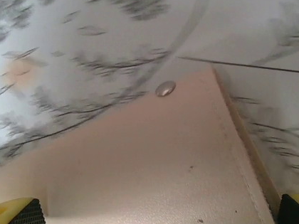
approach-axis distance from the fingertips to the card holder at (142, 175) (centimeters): 0.5
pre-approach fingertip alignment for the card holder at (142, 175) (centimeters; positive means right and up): -0.6, 1.0
